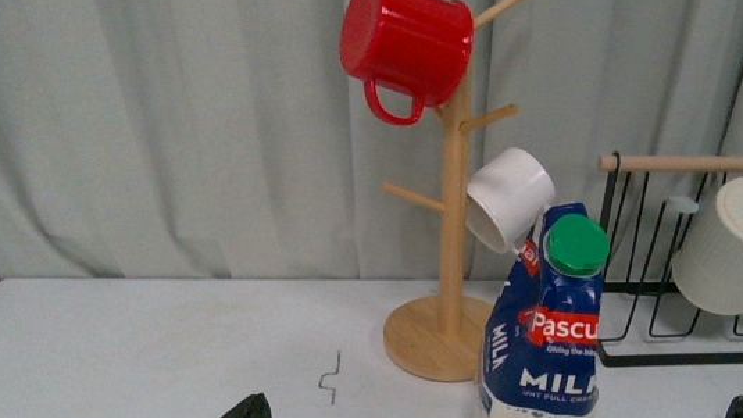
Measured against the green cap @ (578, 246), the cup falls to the left in the image.
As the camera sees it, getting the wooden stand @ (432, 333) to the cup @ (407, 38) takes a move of 0.014 meters to the left, 0.204 meters up and 0.174 meters back.
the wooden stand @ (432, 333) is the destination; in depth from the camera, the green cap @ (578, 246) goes farther
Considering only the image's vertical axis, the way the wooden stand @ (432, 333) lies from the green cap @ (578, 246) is down.
